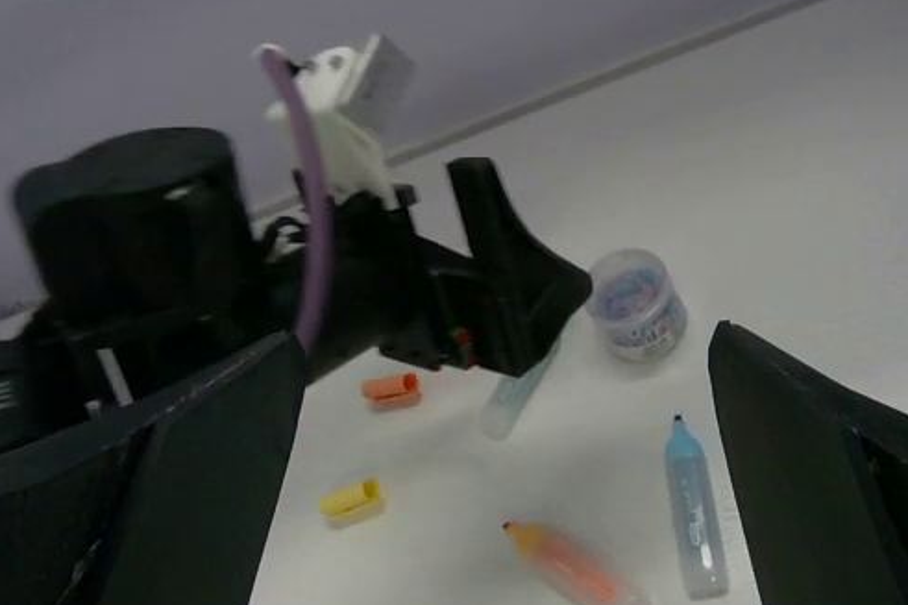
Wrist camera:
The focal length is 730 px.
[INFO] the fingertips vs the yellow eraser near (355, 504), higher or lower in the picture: higher
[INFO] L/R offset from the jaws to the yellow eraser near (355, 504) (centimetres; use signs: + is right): -11.5
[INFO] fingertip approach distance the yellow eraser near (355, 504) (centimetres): 11.0
